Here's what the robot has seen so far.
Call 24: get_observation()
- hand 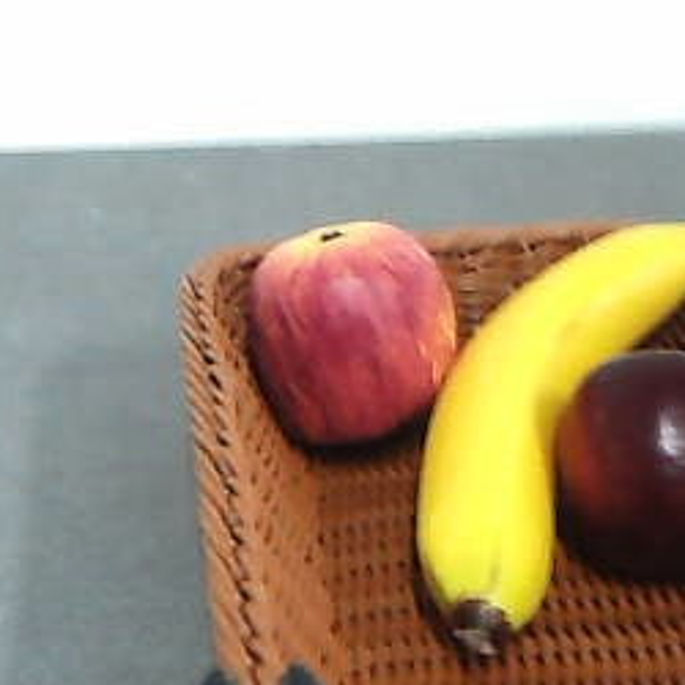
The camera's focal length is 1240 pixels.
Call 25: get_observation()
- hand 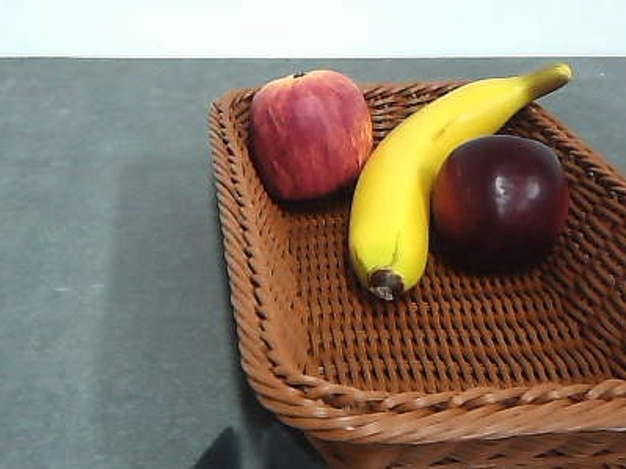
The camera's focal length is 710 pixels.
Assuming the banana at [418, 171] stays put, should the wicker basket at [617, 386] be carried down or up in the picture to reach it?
up
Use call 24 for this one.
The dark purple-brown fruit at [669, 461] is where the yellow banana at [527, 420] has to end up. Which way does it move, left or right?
right
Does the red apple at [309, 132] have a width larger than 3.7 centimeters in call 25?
yep
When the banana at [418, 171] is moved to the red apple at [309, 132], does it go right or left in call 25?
left
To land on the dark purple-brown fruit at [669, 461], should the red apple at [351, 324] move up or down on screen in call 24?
down
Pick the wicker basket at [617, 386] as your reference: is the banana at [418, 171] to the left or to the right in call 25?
left
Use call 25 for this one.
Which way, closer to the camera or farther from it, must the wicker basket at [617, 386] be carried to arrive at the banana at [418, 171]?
farther
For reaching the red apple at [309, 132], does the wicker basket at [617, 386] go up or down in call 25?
up
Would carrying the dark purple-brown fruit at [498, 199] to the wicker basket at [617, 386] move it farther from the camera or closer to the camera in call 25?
closer
